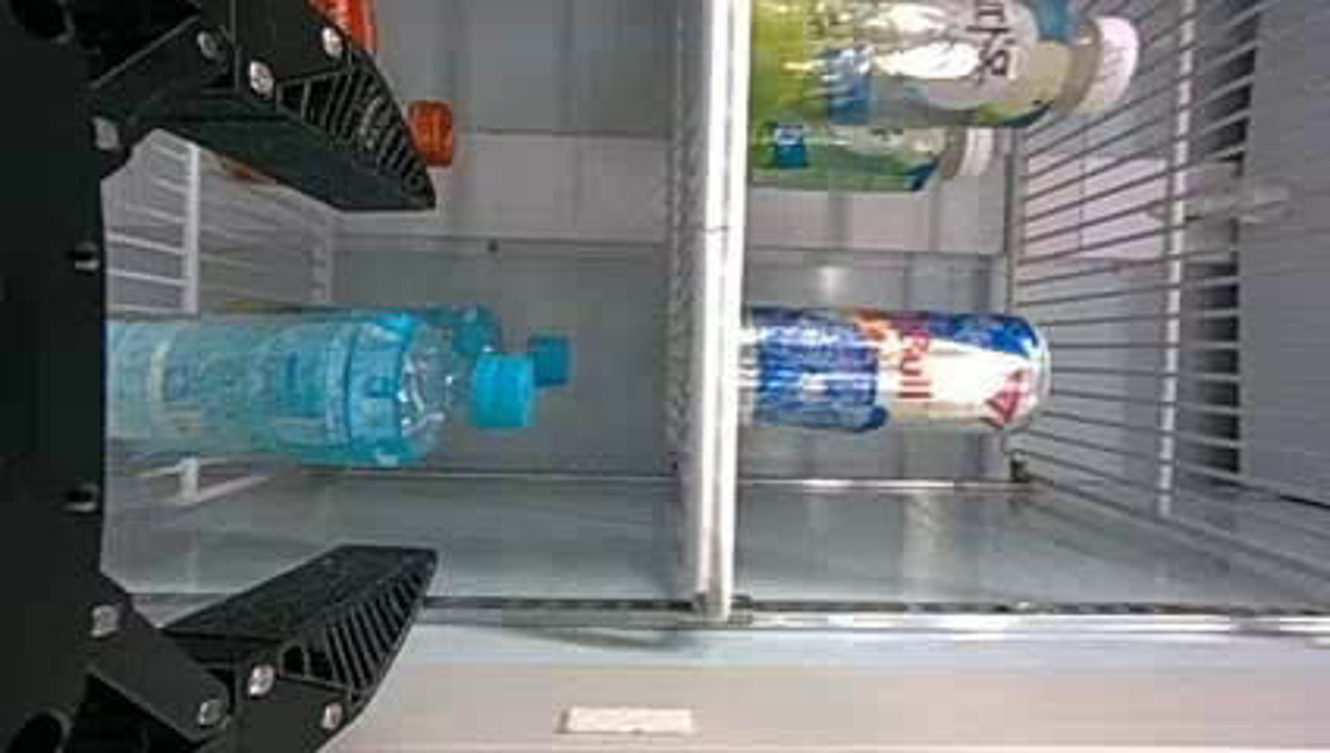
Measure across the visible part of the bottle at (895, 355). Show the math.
Physical size ≈ 4.5 cm
Edges: (893, 427), (897, 314)
Size in the image = sqrt((897 - 893)^2 + (427 - 314)^2) = 113 px
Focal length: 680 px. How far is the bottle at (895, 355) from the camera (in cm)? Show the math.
Depth = focal length * physical size / size in the image = 680 * 4.5 / 113 = 27.1 cm
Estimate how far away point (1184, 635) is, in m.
0.256
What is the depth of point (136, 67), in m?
0.098
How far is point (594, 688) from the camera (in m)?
0.206
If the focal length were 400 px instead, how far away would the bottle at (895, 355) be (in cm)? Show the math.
Depth = focal length * physical size / size in the image = 400 * 4.5 / 113 = 15.9 cm
